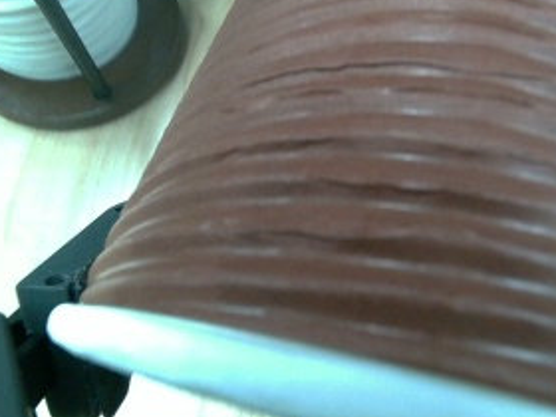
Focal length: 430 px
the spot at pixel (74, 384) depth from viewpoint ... 73 mm
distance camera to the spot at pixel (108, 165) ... 205 mm
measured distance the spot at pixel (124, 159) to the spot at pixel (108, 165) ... 7 mm
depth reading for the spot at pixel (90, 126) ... 208 mm
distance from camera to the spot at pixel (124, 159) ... 206 mm
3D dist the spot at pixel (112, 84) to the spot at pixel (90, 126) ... 22 mm
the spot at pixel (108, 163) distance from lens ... 205 mm
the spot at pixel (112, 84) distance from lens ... 204 mm
